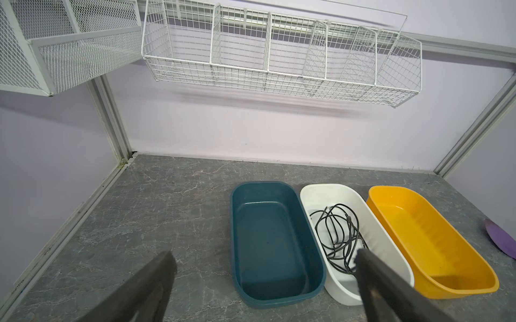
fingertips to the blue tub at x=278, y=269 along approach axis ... 17.2cm
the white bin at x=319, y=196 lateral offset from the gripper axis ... right: 16.5cm
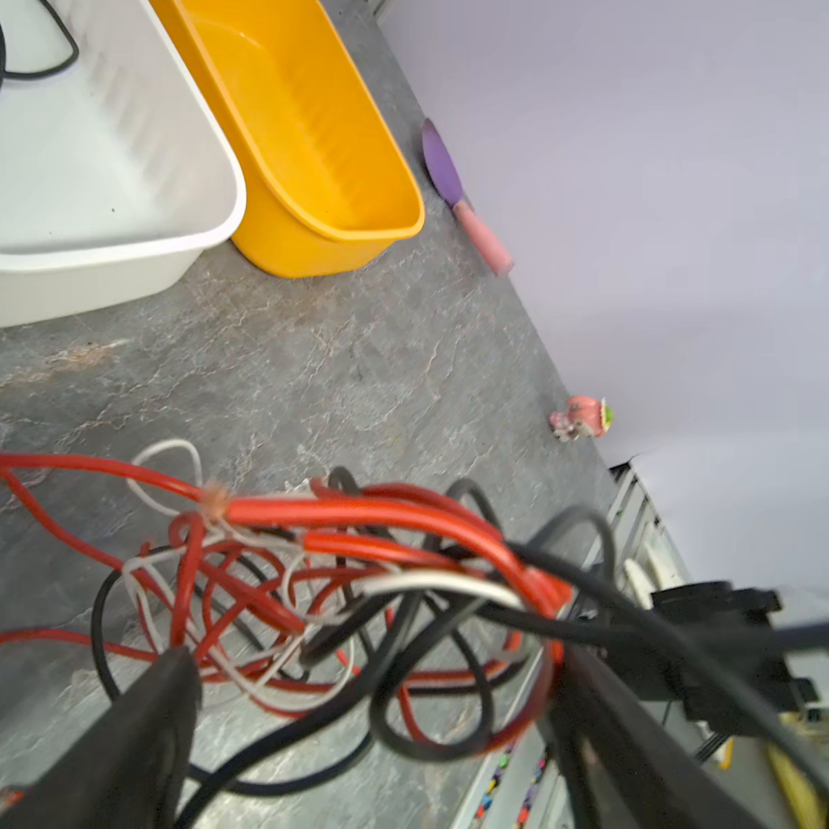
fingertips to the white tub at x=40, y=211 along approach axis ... 19.1cm
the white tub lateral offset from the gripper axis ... left: 16.0cm
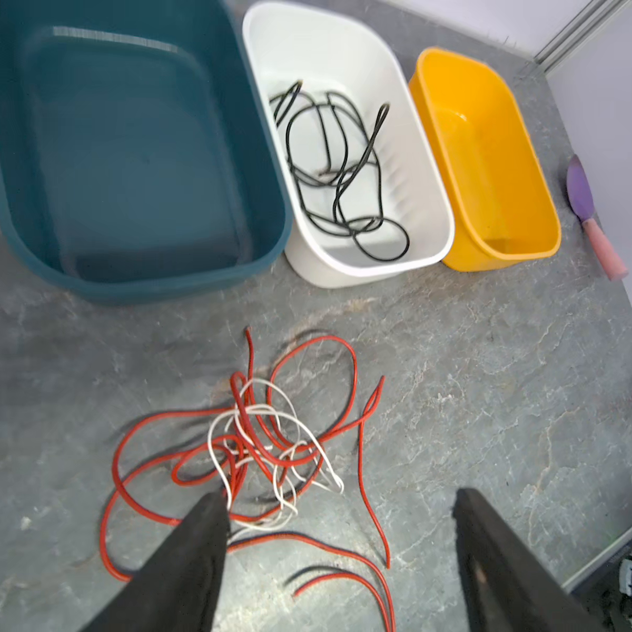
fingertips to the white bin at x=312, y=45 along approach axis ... 36.6cm
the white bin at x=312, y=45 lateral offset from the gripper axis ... left: 1.7cm
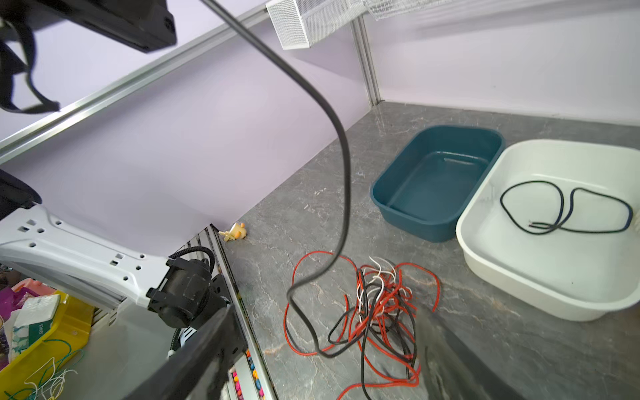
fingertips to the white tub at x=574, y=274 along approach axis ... 14.3cm
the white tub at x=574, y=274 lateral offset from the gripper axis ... right: 31.8cm
